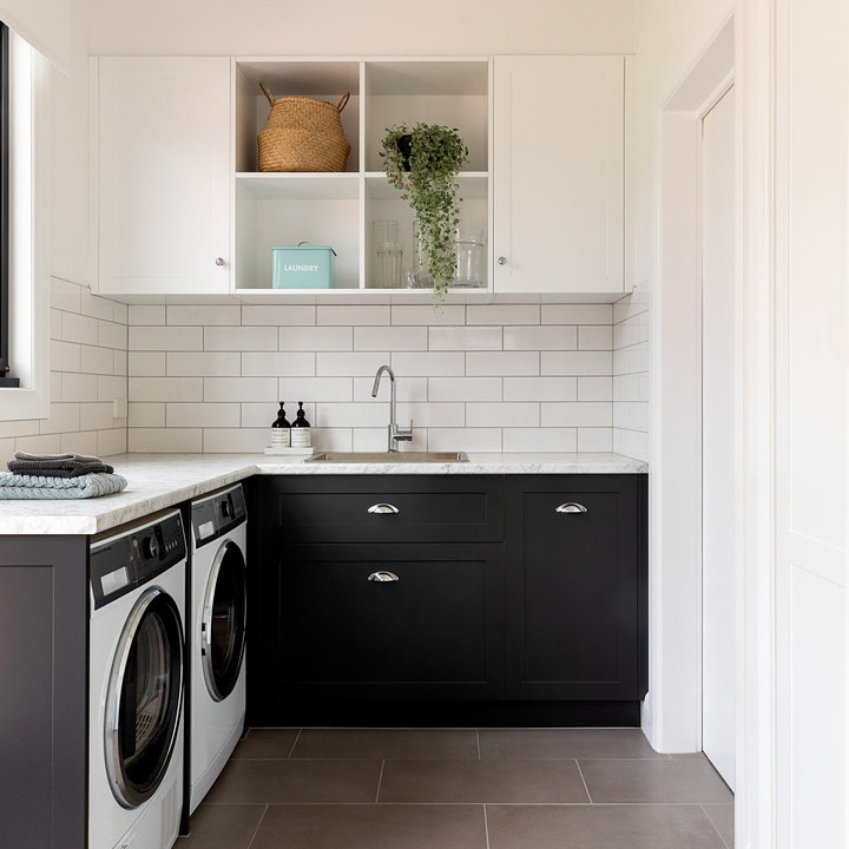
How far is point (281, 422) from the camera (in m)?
3.264
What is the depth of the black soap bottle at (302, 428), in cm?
326.4
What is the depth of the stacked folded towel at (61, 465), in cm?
185.8
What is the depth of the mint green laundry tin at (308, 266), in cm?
306.2
